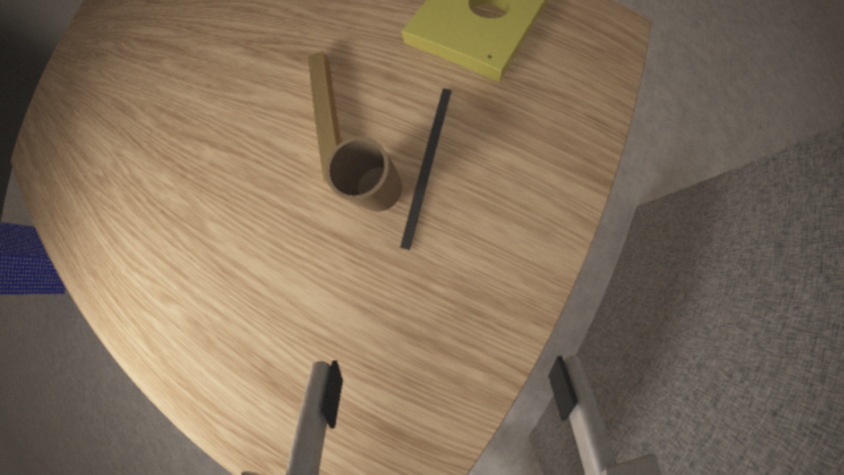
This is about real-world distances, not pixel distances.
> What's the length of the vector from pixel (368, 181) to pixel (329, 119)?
77 millimetres
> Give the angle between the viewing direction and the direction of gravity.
8 deg
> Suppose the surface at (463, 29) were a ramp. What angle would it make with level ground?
0 deg
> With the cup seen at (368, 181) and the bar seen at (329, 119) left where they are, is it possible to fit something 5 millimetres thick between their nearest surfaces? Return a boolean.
True
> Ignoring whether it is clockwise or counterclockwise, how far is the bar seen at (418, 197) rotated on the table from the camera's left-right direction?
75 deg
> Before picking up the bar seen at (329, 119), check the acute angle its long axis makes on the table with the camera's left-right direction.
77 deg
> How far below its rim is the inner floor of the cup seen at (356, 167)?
70 millimetres
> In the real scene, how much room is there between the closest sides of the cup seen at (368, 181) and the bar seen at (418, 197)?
13 millimetres
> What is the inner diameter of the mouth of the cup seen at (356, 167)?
45 millimetres
